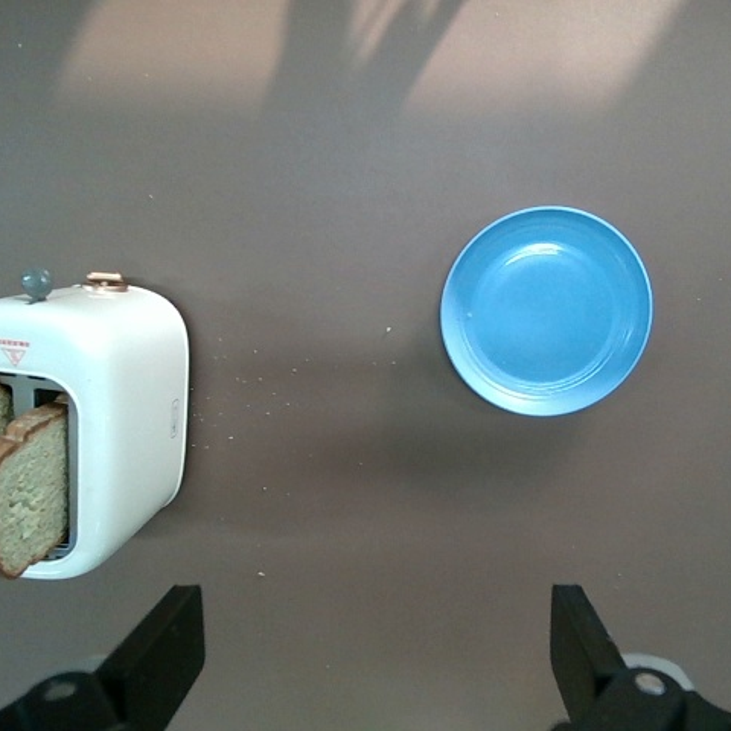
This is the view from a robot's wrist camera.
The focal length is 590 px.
Prompt: Suppose I mirror this picture across its vertical axis. Would the toaster then appear on the left or right? Return JSON.
Response: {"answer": "right"}

Prompt: Which of the gripper's sides, right or left, faces away from the toaster from the wrist camera's view? Return JSON.
Response: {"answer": "right"}

Prompt: If the image is split into two equal columns numbered 0 and 1 from the left, which holds the blue plate seen at <549, 290>, column 1 or column 0? Return JSON.
Response: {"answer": "column 1"}

